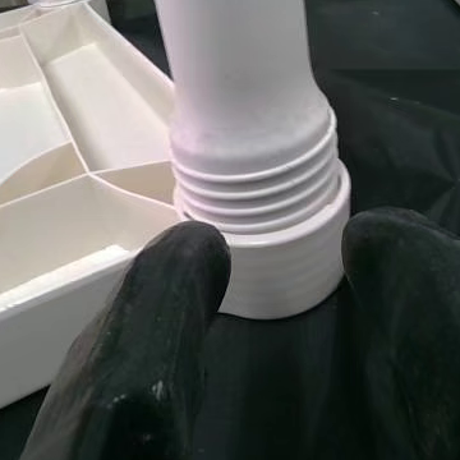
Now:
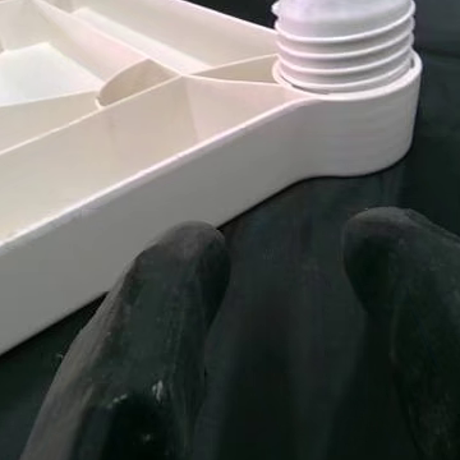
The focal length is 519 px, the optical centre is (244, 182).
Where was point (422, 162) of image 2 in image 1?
hidden
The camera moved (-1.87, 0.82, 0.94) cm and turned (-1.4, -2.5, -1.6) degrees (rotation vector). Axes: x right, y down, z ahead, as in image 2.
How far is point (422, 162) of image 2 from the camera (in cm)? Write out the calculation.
Match in image 1: hidden, so can't triangulate
Depth by eye ≈ 19.0 cm
